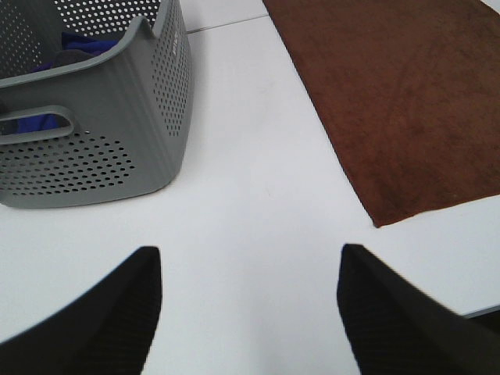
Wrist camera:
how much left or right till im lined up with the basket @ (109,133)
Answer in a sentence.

The arm's lateral step to align the jaws with the basket @ (109,133) is 13.3 cm left.

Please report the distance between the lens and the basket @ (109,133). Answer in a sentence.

From where the picture was taken, the basket @ (109,133) is about 38.1 cm away.

